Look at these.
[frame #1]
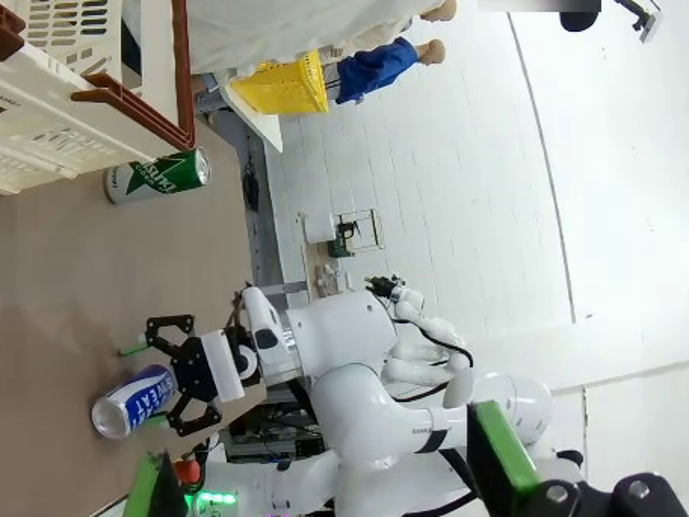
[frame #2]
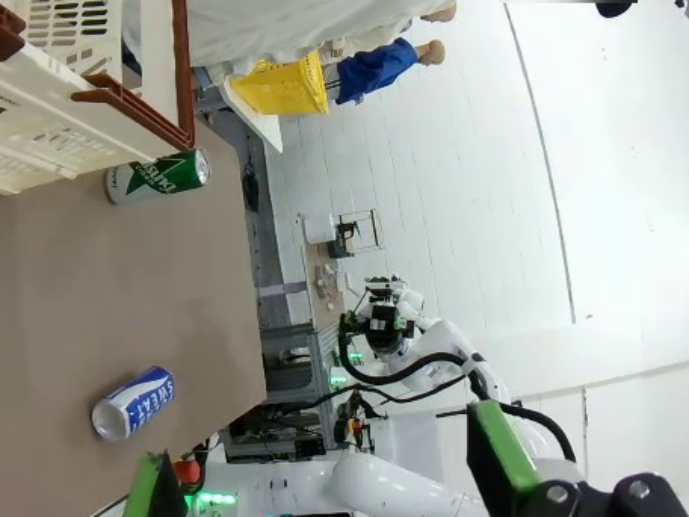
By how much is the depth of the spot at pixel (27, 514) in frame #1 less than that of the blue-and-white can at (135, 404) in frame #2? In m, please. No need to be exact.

0.2 m

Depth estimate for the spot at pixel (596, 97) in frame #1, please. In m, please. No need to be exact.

4.5 m

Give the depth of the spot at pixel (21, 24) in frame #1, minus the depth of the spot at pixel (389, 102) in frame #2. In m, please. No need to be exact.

-4.7 m

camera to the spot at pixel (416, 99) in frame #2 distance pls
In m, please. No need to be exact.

4.8 m

